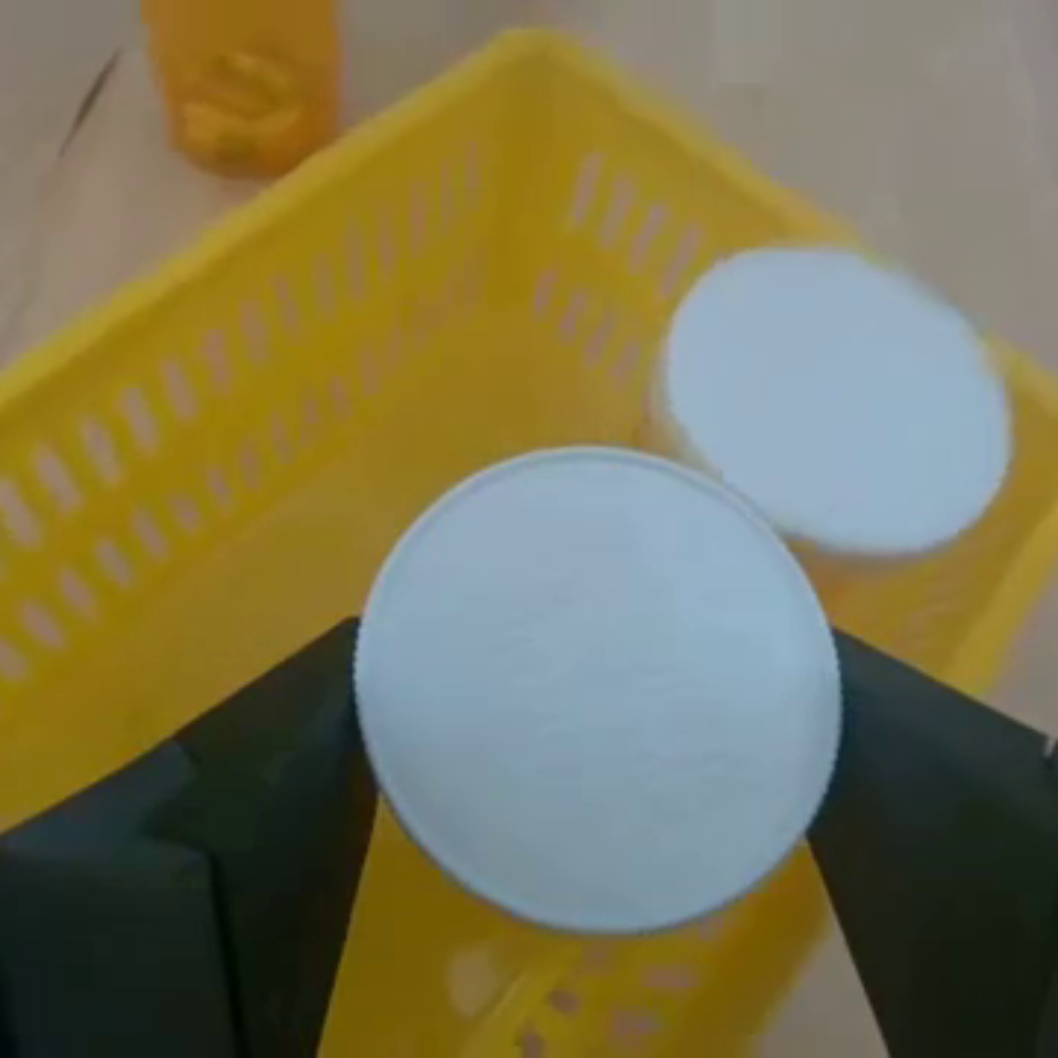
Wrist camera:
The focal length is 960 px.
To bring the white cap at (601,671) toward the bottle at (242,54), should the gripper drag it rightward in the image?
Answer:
no
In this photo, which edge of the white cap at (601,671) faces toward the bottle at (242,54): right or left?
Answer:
left
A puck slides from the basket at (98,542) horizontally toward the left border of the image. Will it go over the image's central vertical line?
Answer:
no
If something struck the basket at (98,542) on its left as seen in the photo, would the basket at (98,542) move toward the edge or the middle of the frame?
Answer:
the middle
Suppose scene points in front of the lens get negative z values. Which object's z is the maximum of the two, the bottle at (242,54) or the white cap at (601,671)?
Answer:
the white cap
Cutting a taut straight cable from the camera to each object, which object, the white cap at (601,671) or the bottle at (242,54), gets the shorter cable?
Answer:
the white cap
